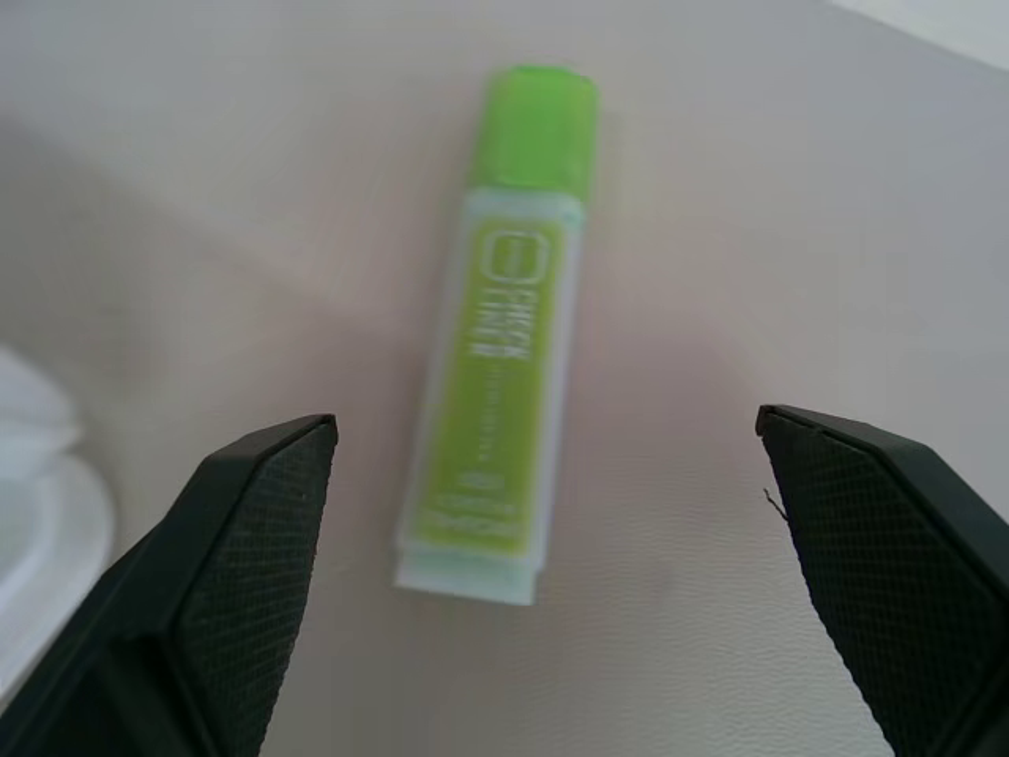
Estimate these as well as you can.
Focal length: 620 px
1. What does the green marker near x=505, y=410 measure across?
2.4 cm
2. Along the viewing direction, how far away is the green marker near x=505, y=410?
11.4 cm
